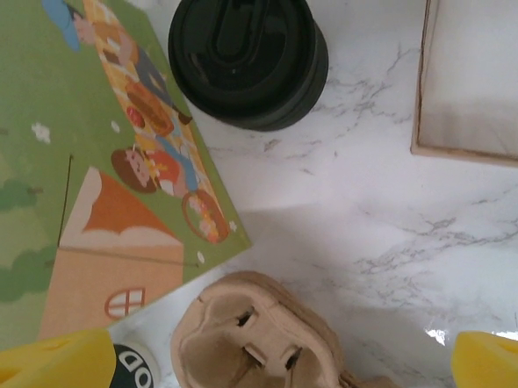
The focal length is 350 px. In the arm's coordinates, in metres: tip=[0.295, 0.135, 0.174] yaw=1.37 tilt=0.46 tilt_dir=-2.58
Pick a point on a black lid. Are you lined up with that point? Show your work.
Black lid: at (244, 56)
Where the gripper would land: (358, 242)
Error right in the picture ≈ -0.055 m
Error up in the picture ≈ 0.112 m
Picture right, in the arm's axes = (cos(yaw), sin(yaw)) = (cos(1.37), sin(1.37)) = (0.199, 0.980)
Picture up, in the arm's axes = (-sin(yaw), cos(yaw)) = (-0.980, 0.199)
Move = error right × picture right + error up × picture up = -0.055 × (0.199, 0.980) + 0.112 × (-0.980, 0.199) = (-0.121, -0.032) m
Goal = tip + move = (0.295, 0.135) + (-0.121, -0.032) = (0.174, 0.103) m
Distance to move = √((-0.121)² + (-0.032)²) = 0.125 m
Lined up (within 0.02 m)? 0.125 ≥ 0.02, so no
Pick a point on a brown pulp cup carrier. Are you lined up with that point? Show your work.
Brown pulp cup carrier: at (256, 357)
Where the gripper would land: (358, 242)
Error right in the picture ≈ -0.071 m
Error up in the picture ≈ -0.089 m
Picture right, in the arm's axes = (cos(yaw), sin(yaw)) = (cos(1.37), sin(1.37)) = (0.199, 0.980)
Picture up, in the arm's axes = (-sin(yaw), cos(yaw)) = (-0.980, 0.199)
Move = error right × picture right + error up × picture up = -0.071 × (0.199, 0.980) + (-0.089) × (-0.980, 0.199) = (0.073, -0.087) m
Goal = tip + move = (0.295, 0.135) + (0.073, -0.087) = (0.368, 0.048) m
Distance to move = √(0.073² + (-0.087)²) = 0.114 m
Lined up (within 0.02 m)? 0.114 ≥ 0.02, so no
